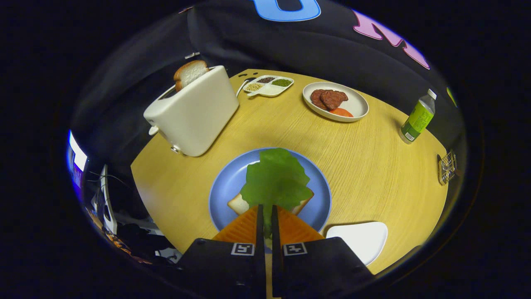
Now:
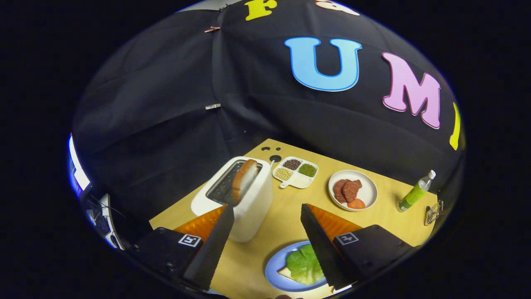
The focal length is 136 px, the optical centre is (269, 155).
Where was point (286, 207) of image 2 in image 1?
[253, 114]
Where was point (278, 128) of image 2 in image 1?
[257, 60]
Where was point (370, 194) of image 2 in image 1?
[359, 107]
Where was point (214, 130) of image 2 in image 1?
hidden
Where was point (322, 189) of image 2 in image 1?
[297, 97]
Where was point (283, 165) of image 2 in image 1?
[256, 81]
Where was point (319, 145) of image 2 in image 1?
[298, 67]
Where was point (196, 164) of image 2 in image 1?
hidden
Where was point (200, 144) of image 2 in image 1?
hidden
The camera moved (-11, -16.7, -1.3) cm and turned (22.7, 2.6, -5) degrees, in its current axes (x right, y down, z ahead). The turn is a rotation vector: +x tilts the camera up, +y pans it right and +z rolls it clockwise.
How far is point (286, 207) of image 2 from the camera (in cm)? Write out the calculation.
Match in image 1: (253, 114)
Lens distortion: too large to triangulate
Depth ~ 38.8 cm
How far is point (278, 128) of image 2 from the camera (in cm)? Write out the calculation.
Match in image 1: (257, 60)
Lens distortion: too large to triangulate
Depth ~ 74.9 cm
